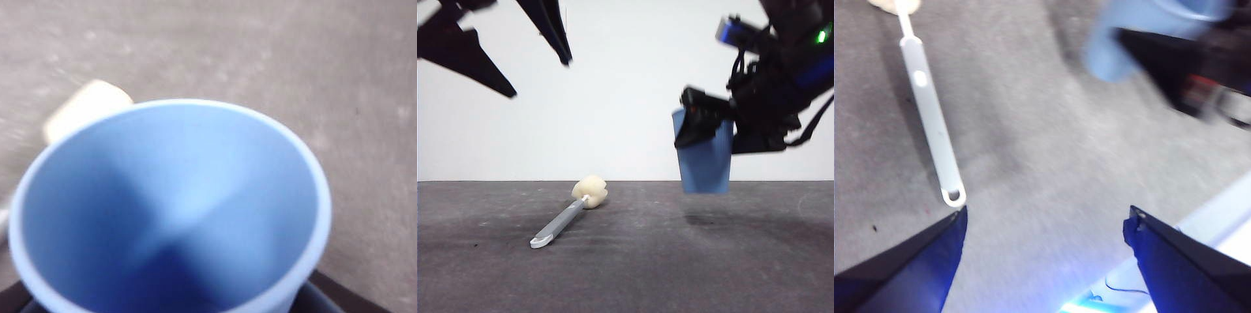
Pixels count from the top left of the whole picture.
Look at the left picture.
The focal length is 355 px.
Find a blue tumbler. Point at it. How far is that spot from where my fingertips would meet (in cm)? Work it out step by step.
Where the fingertips would meet: pixel (178, 257), depth ≈ 13.4 cm
Blue tumbler: pixel (173, 236), depth ≈ 14.4 cm
Ahead = object depth − fingertip depth = 14.4 − 13.4 = 1.0 cm
Right of the fingertips ≈ -0.2 cm
Down from the fingertips ≈ -0.6 cm
Distance = √(ahead² + right² + down²) = √(1.0² + (-0.2)² + (-0.6)²) = 1.2 cm
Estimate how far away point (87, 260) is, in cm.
11.7
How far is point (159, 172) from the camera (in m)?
0.127
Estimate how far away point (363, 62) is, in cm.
38.3
